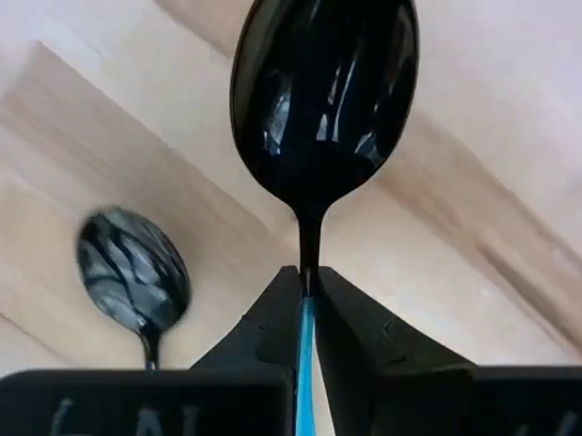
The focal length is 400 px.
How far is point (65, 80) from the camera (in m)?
0.119
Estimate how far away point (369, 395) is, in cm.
6.5
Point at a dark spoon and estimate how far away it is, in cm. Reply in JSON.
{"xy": [135, 275], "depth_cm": 12.1}
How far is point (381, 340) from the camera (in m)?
0.067
